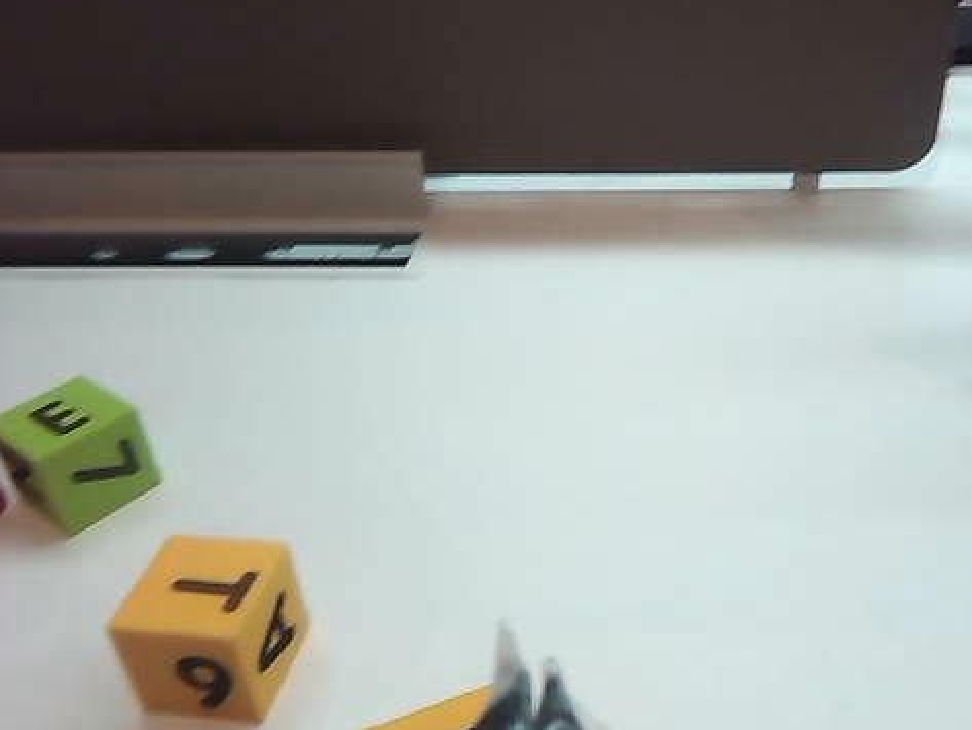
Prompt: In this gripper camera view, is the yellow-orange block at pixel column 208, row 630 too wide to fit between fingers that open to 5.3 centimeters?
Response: Yes

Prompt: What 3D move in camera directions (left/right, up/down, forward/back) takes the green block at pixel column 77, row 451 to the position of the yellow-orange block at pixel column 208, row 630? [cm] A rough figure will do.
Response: 11 centimeters right / 5 centimeters down / 10 centimeters back

